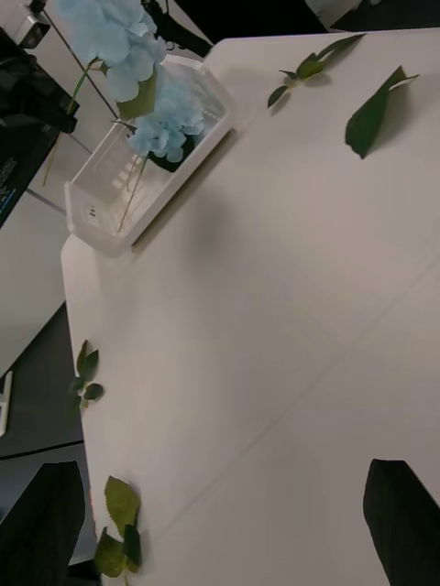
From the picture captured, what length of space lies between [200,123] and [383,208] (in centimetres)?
43.5

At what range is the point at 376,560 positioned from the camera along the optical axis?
244 mm

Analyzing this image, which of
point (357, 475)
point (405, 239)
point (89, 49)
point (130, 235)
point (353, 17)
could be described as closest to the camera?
point (357, 475)

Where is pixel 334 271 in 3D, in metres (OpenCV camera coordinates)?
(0.123, -0.024, 0.372)

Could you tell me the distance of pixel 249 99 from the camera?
2.193 ft

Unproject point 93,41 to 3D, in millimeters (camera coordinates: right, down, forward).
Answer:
(-140, -292, 410)

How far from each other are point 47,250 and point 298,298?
249.3 cm

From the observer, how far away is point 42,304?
2.745 m

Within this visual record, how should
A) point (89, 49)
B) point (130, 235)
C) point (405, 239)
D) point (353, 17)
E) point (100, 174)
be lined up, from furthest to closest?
point (353, 17)
point (100, 174)
point (130, 235)
point (89, 49)
point (405, 239)

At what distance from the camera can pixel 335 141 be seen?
1.504 feet

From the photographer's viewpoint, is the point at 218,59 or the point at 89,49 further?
the point at 218,59

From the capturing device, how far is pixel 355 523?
26.2 cm

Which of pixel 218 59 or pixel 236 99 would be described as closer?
pixel 236 99

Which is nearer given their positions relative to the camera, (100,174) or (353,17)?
(100,174)

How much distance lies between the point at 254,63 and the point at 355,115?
0.389 m

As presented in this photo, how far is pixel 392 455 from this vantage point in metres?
0.264

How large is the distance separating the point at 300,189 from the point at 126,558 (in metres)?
0.468

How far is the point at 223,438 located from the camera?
374 millimetres

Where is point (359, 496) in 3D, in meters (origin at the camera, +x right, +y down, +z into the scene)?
(0.108, 0.152, 0.267)

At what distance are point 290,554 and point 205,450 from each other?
0.129m

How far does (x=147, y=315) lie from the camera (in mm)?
579

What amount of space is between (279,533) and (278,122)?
0.547 meters

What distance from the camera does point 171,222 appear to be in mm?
659
